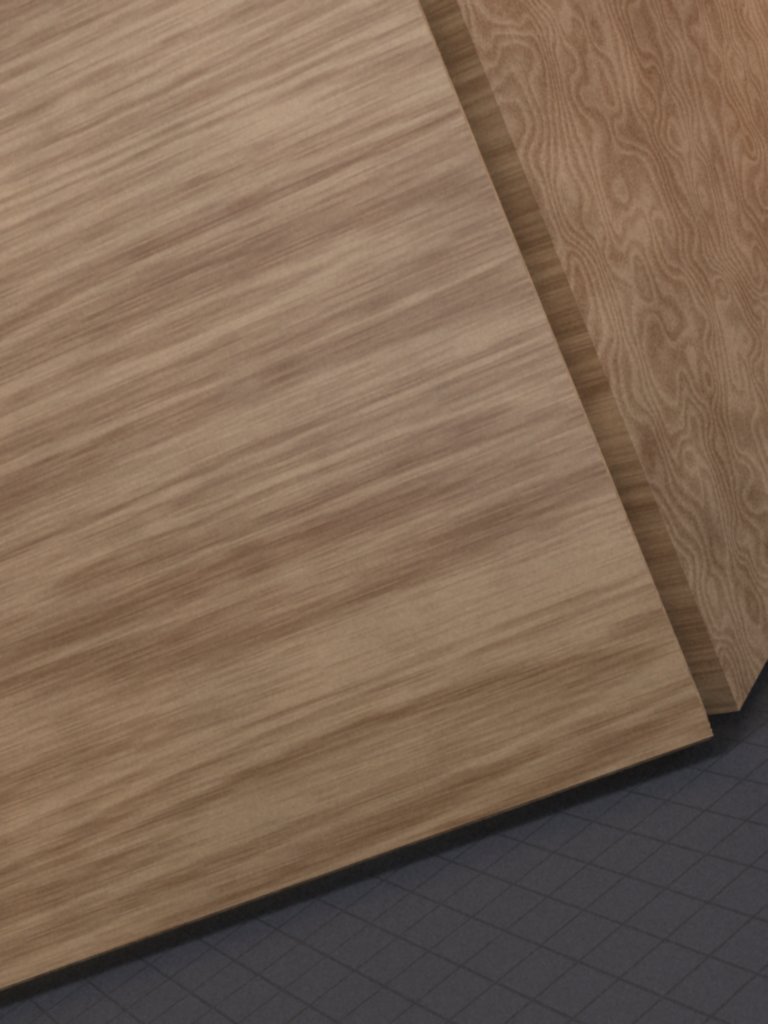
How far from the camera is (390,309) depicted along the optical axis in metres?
0.257

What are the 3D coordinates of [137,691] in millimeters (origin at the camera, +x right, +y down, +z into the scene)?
(-45, 33, 280)

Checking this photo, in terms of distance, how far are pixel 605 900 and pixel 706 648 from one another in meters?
0.057

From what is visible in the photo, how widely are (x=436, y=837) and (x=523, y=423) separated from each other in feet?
0.277

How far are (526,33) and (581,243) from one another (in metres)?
0.038

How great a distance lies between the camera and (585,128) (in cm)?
28.4

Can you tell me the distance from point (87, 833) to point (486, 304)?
124 mm

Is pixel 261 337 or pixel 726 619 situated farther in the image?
pixel 726 619

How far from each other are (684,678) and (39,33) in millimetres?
154

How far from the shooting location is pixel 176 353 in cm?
26.2

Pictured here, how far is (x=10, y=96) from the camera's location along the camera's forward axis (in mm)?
251

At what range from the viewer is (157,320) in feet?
0.854

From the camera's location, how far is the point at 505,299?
0.256 metres

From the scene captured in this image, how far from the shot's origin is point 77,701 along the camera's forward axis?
0.924ft

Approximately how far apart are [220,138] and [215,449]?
0.052 metres

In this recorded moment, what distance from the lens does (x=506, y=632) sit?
0.272m

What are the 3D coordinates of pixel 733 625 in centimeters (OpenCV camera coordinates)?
(6.6, 2.2, 29.3)

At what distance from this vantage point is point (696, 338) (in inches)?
12.03

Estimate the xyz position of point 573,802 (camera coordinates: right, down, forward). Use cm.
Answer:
(3.5, 5.3, 28.4)

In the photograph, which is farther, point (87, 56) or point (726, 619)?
point (726, 619)
